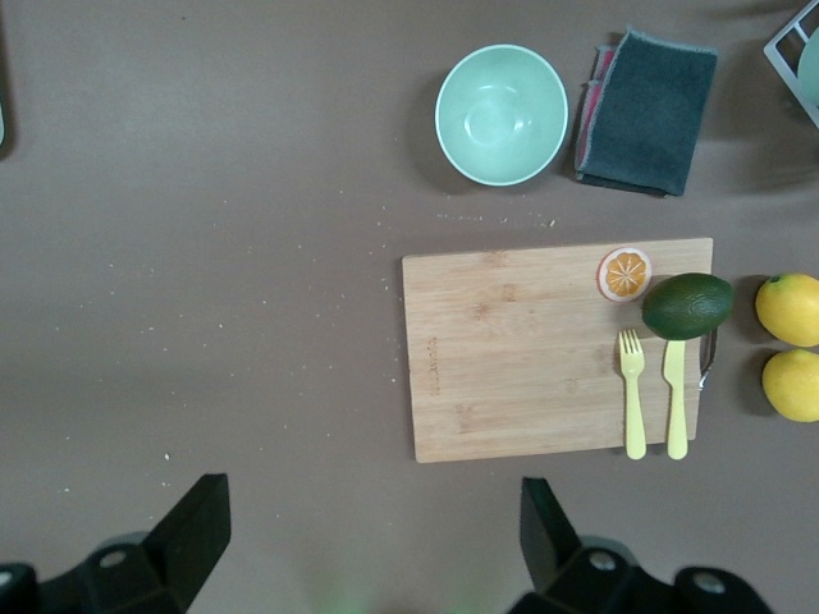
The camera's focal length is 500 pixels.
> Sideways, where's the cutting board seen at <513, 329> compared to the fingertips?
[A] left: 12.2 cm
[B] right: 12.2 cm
B
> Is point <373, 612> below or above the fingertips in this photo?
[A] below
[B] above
A
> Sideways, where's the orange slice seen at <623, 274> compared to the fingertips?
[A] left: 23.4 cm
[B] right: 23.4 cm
B
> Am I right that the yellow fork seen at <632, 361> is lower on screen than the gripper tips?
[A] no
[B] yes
A
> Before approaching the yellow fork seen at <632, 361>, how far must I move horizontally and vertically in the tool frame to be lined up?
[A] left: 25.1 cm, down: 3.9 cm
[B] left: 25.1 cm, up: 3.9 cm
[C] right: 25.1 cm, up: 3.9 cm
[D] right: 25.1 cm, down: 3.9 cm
D
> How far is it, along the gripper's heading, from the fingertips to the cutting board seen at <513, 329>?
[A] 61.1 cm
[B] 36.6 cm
B
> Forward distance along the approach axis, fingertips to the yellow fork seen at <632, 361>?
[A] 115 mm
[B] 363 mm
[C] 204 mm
B
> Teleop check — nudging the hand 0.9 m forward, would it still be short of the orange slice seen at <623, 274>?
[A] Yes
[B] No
B
